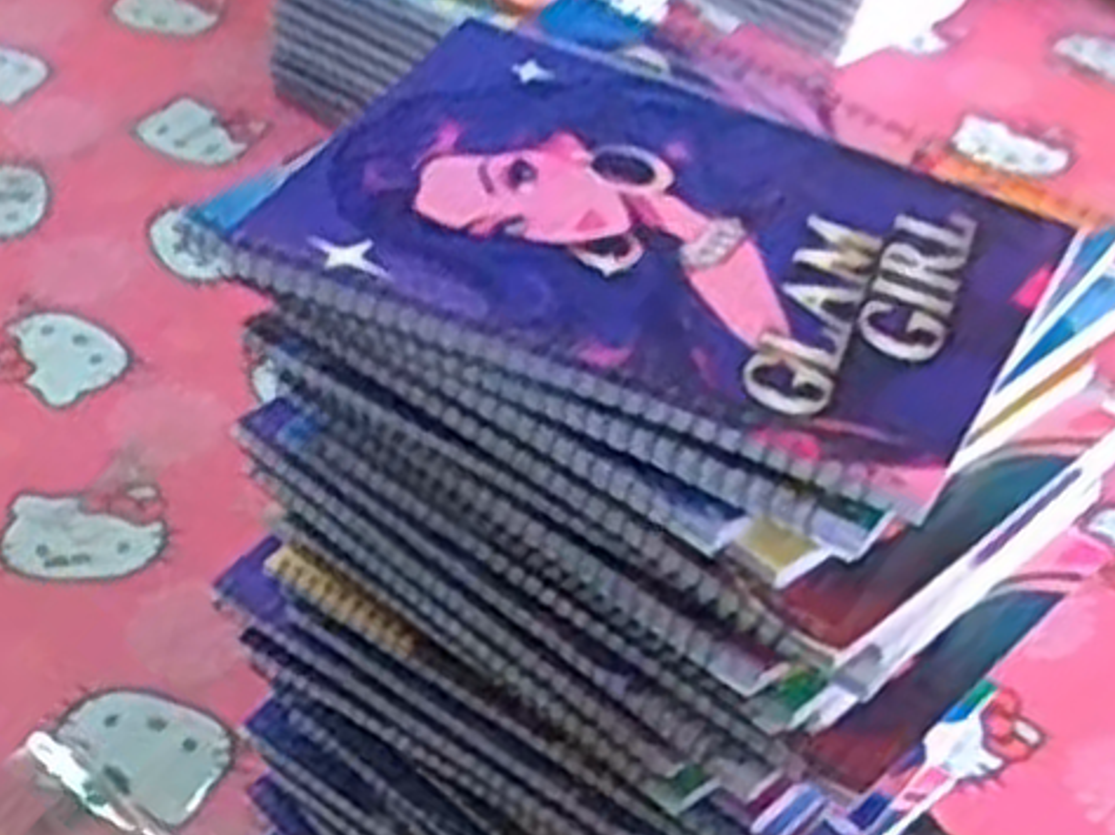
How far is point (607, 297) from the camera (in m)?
0.468
